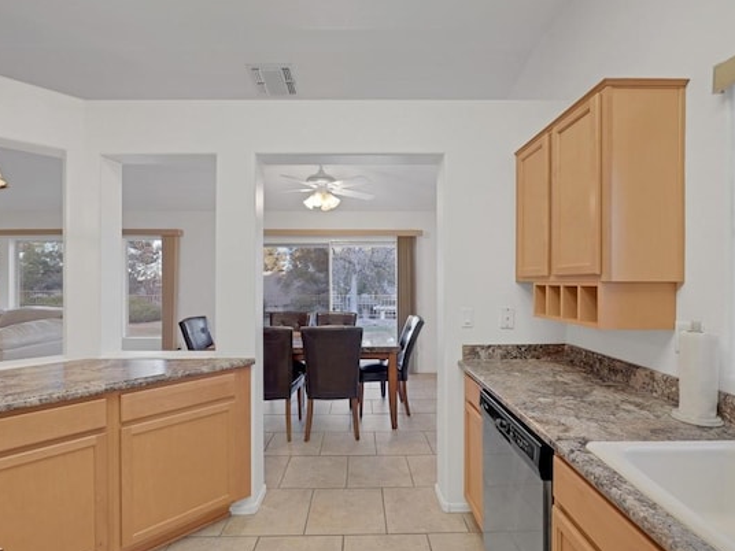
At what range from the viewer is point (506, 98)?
10.6ft

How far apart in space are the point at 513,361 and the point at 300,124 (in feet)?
6.20

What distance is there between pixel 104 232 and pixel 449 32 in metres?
2.44

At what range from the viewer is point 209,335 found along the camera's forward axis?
433 centimetres

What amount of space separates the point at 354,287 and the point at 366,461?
3.18 meters

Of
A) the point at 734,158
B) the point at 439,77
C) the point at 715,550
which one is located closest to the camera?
the point at 715,550

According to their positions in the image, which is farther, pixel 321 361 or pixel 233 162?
pixel 321 361

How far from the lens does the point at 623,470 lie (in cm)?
97

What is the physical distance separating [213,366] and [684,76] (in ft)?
8.03

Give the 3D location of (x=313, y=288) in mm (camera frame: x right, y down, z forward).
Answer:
(-801, 195, 5903)

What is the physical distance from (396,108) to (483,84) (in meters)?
1.10

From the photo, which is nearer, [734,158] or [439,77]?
[734,158]

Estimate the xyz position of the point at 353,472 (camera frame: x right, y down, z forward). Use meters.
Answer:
(-0.10, 1.39, 2.82)

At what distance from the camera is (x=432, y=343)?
18.8ft

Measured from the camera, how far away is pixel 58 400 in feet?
5.33

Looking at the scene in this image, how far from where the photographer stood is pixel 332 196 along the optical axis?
13.5 ft

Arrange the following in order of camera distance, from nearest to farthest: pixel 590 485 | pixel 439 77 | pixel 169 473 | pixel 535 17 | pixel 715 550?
1. pixel 715 550
2. pixel 590 485
3. pixel 169 473
4. pixel 535 17
5. pixel 439 77

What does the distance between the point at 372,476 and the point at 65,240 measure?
2.44m

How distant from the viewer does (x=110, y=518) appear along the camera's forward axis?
1.78 metres

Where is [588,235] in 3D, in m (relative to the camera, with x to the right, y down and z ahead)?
(0.87, -0.16, 1.58)

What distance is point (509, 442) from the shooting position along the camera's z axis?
1529mm

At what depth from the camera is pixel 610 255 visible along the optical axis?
4.89 ft

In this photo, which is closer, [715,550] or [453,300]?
[715,550]
